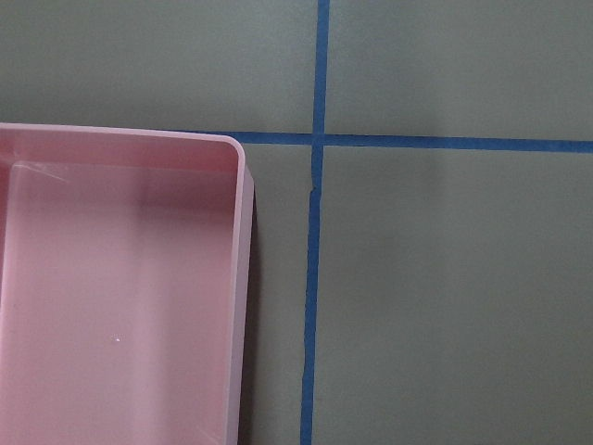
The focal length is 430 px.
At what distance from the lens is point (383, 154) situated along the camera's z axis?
1.245ft

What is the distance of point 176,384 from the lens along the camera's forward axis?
37.8cm

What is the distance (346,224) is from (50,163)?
273 millimetres

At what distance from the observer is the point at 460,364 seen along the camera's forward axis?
1.221 ft

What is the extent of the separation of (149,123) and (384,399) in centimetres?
32.2

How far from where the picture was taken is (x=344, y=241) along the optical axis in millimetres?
379

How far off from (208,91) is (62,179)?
0.154 meters

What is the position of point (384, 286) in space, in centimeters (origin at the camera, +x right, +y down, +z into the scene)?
(7.6, 5.8, 37.6)

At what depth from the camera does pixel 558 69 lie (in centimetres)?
37.4

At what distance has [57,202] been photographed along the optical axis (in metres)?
0.386

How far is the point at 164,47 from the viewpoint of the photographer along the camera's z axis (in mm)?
390

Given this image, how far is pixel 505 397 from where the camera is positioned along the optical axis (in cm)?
37.0

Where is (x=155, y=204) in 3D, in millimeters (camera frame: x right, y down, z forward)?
(-128, -15, 384)

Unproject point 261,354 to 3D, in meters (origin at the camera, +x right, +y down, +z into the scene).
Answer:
(-0.032, 0.118, 0.379)

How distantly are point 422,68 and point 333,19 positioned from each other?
0.091 m

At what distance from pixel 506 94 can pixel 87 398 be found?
458 mm

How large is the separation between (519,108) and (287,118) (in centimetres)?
20.3

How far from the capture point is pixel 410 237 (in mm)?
377
